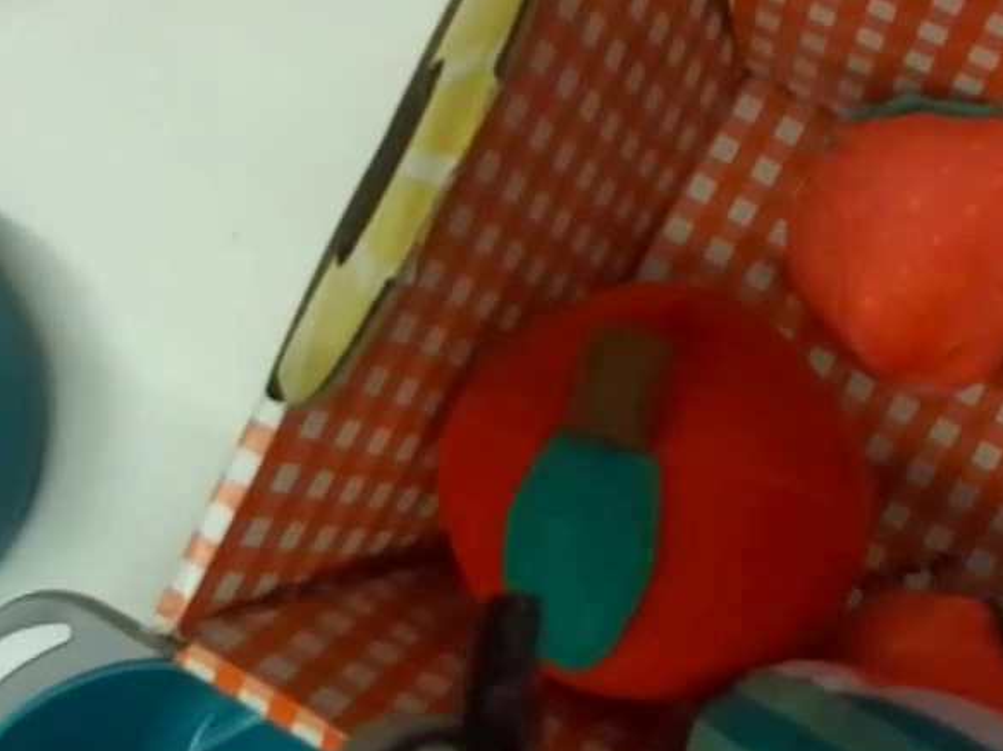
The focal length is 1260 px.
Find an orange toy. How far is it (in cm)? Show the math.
Location: (921, 215)
Edges: (910, 385), (926, 114)
Apparent size = √((926 - 910)² + (385 - 114)²) = 271 px
Actual size ≈ 5.1 cm
Distance from the camera = focal length × actual size / apparent size = 1260 × 5.1 / 271 = 23.7 cm
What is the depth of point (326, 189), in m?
0.308
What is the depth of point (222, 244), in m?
0.312
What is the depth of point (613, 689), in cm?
22.8
